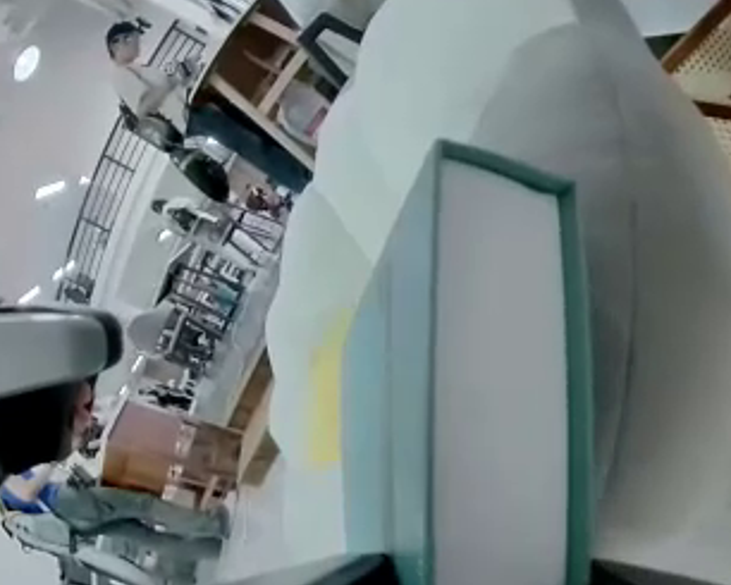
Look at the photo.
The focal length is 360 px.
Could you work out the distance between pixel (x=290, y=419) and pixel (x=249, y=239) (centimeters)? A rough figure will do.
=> approx 355 cm
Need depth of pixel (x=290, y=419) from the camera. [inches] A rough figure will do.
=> Maybe 28 in.
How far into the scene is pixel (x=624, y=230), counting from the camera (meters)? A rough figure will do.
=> Roughly 0.10 m.
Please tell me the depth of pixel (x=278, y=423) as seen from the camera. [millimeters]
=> The camera is 758 mm from pixel (x=278, y=423).
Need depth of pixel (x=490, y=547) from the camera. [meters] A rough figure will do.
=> That's 0.05 m.
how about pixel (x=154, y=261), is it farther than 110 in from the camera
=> yes
